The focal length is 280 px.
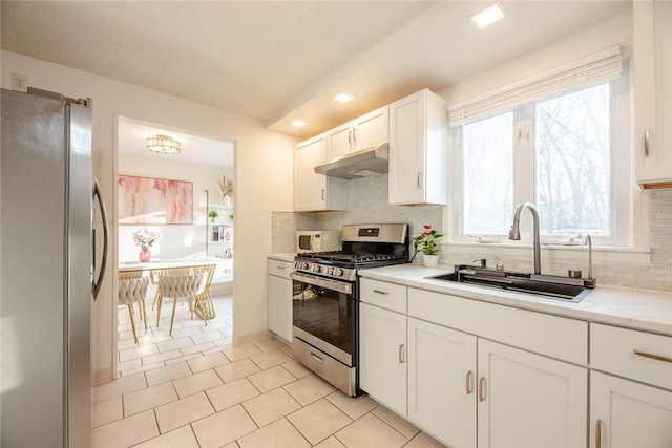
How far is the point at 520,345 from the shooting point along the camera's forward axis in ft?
3.87

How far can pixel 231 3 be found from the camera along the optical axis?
151cm

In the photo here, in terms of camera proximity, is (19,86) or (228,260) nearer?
(19,86)

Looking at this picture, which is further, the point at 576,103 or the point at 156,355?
the point at 156,355

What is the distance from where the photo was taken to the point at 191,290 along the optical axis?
3.34m

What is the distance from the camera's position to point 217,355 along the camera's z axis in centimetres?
266

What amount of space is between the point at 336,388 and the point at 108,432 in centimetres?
142

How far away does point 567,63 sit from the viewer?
1.60m

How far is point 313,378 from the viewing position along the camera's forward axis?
2.25 meters

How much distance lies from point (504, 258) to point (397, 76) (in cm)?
149

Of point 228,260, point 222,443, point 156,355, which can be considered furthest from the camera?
point 228,260

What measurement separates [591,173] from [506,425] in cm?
143

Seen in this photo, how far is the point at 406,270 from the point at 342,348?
73 centimetres

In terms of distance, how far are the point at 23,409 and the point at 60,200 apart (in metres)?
0.88

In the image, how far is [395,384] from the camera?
5.57ft

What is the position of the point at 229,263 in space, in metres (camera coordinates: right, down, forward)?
(-1.93, 0.72, 5.01)

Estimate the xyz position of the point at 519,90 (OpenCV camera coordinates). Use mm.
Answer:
(1182, -860, 1787)

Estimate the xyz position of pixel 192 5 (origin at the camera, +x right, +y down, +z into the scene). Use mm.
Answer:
(-790, -1204, 1526)

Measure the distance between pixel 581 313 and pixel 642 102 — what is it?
0.94 metres

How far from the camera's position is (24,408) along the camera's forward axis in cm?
115

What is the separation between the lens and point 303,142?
10.2ft

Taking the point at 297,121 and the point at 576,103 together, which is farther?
the point at 297,121

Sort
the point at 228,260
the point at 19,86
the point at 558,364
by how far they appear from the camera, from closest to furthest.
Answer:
the point at 558,364 < the point at 19,86 < the point at 228,260
